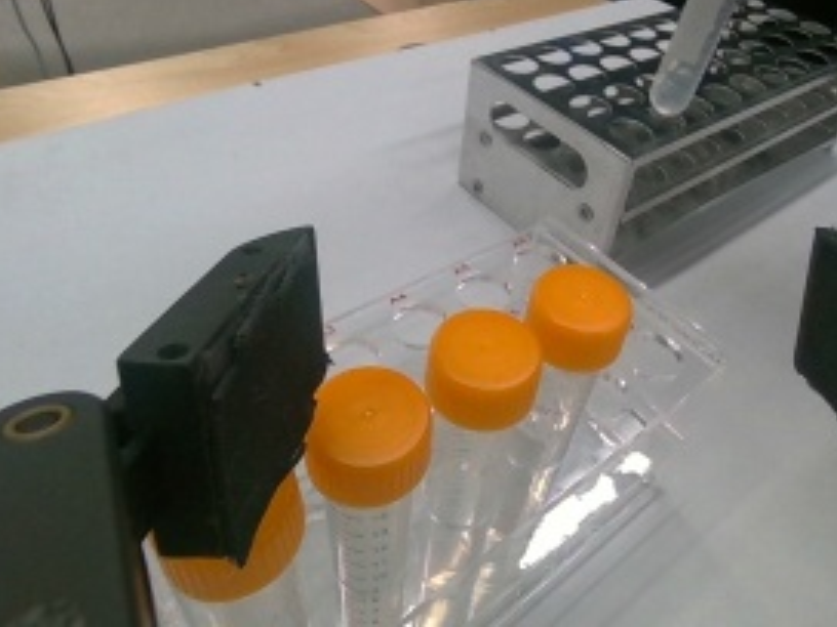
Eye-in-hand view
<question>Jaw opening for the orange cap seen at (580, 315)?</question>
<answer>Approx. 2.0cm.</answer>
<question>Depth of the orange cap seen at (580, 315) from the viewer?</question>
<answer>Approx. 13.0cm.</answer>
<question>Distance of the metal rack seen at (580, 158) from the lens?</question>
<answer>Approx. 30.5cm.</answer>
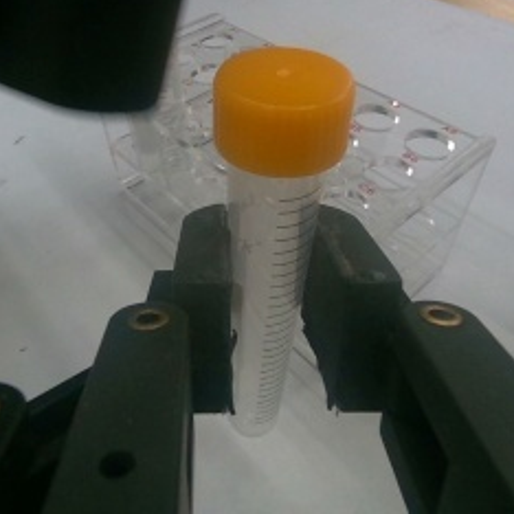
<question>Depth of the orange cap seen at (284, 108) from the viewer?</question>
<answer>Approx. 6.1cm.</answer>
